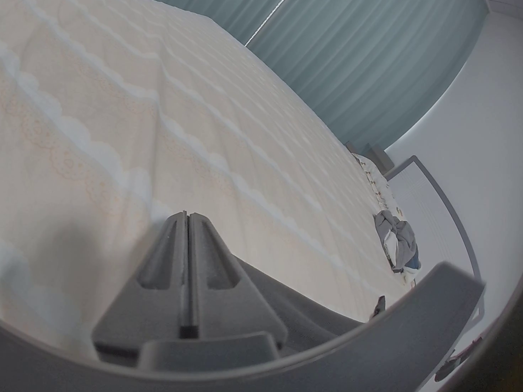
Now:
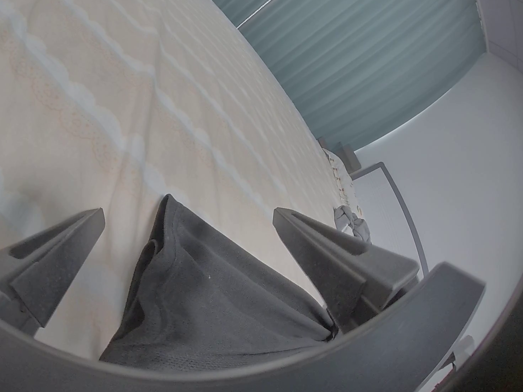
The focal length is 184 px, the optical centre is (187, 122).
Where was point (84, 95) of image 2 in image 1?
[79, 130]
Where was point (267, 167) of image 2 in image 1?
[297, 185]
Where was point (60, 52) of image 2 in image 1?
[54, 86]
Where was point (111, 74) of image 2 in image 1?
[109, 105]
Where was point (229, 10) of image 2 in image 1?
[234, 29]
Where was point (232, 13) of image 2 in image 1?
[237, 32]
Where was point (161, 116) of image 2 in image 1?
[168, 144]
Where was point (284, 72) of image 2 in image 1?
[299, 81]
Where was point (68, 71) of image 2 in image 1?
[61, 106]
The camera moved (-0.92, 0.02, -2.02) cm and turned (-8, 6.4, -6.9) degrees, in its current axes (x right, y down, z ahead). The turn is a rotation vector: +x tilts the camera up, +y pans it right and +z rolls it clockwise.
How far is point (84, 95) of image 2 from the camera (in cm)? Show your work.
Match in image 1: (79, 130)
Lens distortion: too large to triangulate
Depth ≈ 12.4 cm
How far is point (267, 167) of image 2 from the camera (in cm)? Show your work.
Match in image 1: (297, 185)
Lens distortion: too large to triangulate
Depth ≈ 29.0 cm
